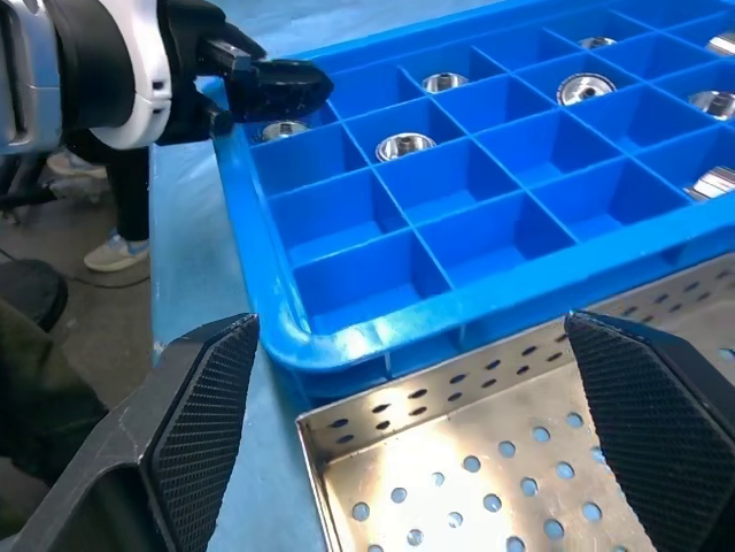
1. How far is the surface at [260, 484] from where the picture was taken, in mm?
In camera coordinates, the surface at [260, 484] has a depth of 203 mm.
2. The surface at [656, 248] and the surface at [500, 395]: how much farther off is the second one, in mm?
The surface at [500, 395] is more remote from the camera than the surface at [656, 248] by 48 mm.
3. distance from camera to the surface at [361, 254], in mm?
The distance from the camera to the surface at [361, 254] is 214 mm.
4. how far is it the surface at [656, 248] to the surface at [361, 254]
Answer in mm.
The Euclidean distance from the surface at [656, 248] to the surface at [361, 254] measures 118 mm.
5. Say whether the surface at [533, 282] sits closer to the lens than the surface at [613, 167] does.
Yes
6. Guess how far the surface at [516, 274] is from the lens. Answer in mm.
The depth at the surface at [516, 274] is 167 mm.
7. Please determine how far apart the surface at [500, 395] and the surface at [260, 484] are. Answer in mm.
distance from the surface at [500, 395] to the surface at [260, 484] is roughly 117 mm
